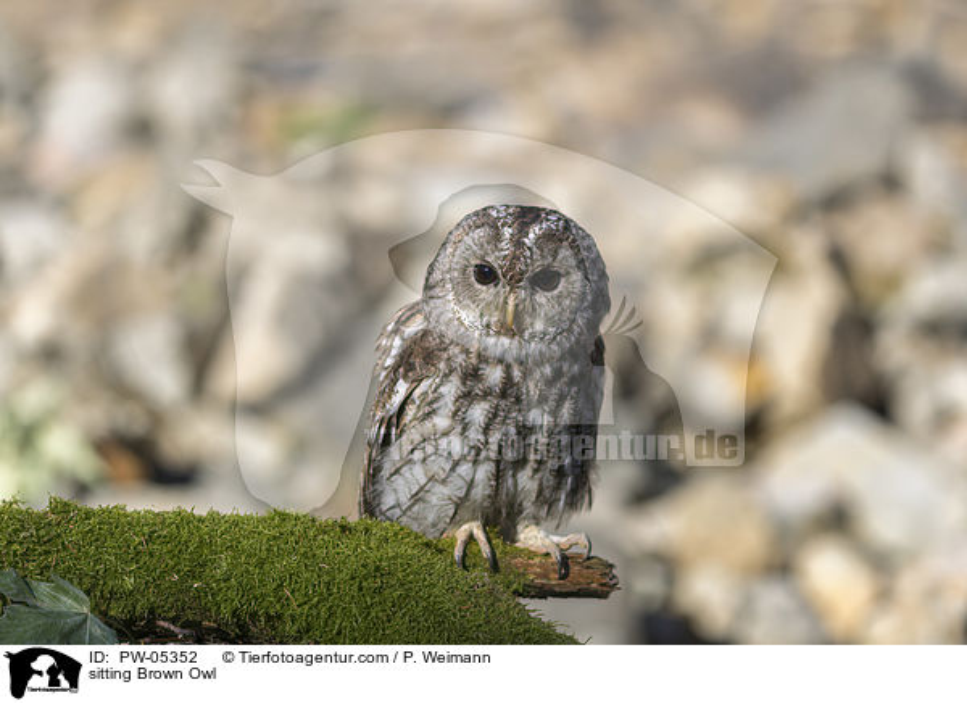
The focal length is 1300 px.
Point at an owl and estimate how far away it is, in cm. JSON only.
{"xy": [492, 386], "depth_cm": 99.3}
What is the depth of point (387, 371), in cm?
103.4
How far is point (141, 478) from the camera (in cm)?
139.5
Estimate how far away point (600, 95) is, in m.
1.315
